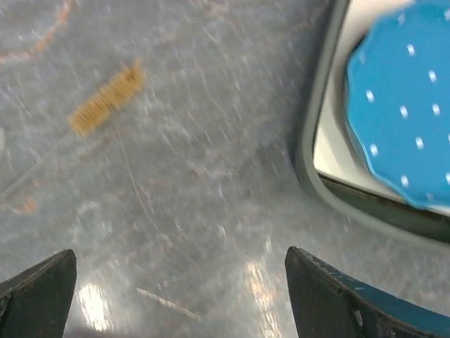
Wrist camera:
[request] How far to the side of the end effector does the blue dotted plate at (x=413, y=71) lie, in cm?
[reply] right: 22.1 cm
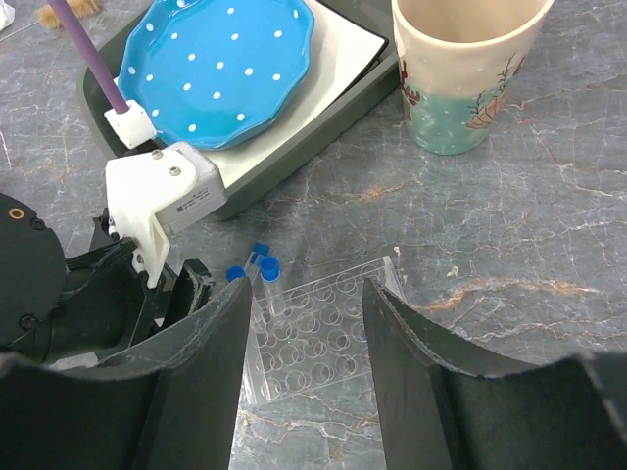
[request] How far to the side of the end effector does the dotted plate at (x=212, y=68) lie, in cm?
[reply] left: 9.2 cm
